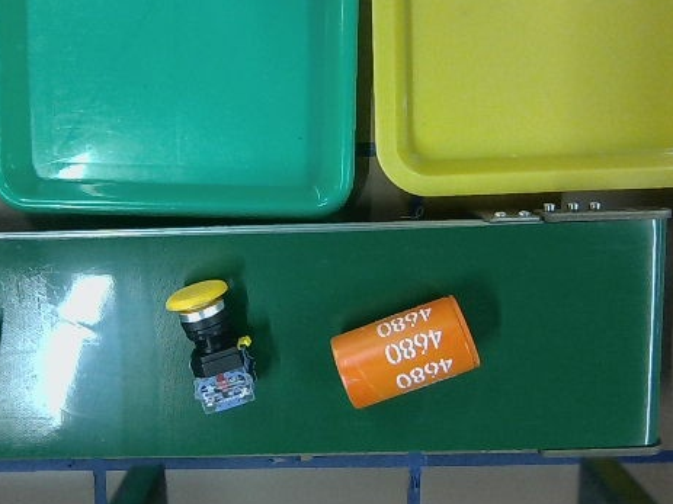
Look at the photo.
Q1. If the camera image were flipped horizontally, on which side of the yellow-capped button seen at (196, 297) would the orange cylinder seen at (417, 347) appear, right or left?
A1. left

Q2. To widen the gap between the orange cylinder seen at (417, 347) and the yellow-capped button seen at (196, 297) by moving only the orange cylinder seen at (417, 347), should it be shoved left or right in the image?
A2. right

